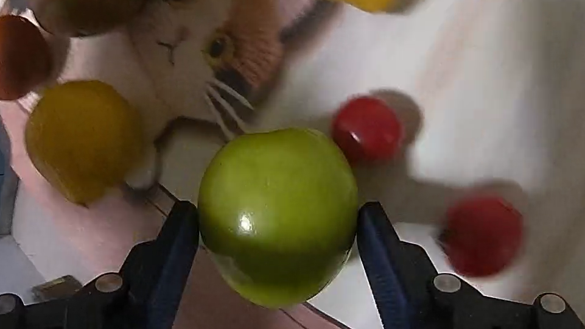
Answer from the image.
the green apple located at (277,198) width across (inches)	1.9
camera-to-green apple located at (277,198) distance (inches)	3.9
